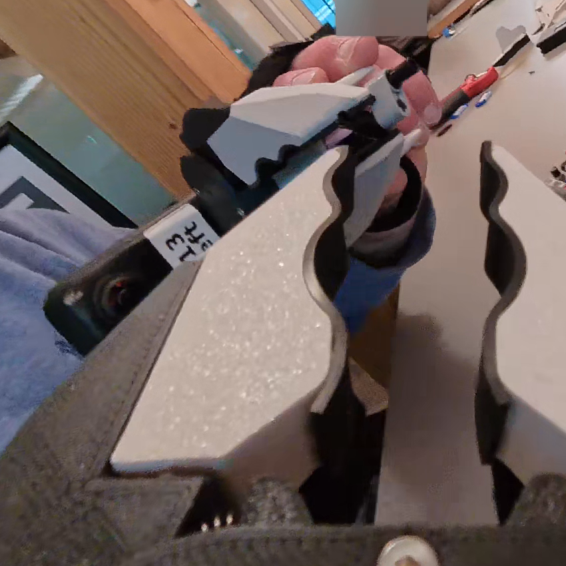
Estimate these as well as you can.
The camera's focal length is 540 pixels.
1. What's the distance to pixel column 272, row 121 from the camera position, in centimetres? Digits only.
17.4
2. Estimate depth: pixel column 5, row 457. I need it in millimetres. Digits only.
76
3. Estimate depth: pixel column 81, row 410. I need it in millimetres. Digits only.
79
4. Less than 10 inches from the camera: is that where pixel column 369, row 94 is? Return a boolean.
true
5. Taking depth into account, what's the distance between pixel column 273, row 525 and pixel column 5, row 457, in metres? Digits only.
0.033
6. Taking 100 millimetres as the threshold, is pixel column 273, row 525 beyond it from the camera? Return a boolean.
false
